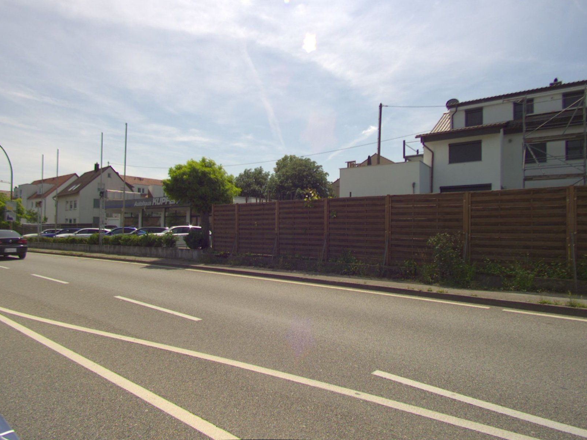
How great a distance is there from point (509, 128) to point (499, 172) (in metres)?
2.99

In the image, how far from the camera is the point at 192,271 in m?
12.1

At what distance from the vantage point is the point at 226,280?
393 inches

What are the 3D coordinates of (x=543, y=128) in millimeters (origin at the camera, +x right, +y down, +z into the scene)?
(13867, -4971, 21466)

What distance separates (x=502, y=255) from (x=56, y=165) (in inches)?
1128

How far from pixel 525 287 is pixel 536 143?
661 inches

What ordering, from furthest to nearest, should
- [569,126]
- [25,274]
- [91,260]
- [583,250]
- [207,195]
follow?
[569,126], [91,260], [207,195], [25,274], [583,250]

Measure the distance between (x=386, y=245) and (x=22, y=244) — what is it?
53.3 feet

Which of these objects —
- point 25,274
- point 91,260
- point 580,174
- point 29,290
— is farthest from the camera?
point 580,174

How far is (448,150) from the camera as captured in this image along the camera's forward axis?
74.1 ft

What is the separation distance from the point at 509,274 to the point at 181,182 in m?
11.6

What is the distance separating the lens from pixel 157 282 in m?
9.77

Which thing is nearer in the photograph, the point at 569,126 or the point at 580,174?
the point at 580,174

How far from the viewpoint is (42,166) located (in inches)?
1097

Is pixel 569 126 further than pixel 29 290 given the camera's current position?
Yes

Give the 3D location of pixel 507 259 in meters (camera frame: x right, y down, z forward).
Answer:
(4.60, 0.84, 8.26)

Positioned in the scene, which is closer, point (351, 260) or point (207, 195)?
point (351, 260)

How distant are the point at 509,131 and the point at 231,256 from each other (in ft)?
60.9

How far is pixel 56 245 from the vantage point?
24.0 meters

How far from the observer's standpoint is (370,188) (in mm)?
22537

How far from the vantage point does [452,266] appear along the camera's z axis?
8.53 meters

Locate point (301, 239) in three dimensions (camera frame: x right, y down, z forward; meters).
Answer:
(0.22, 0.59, 11.47)

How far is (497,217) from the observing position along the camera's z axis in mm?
8409
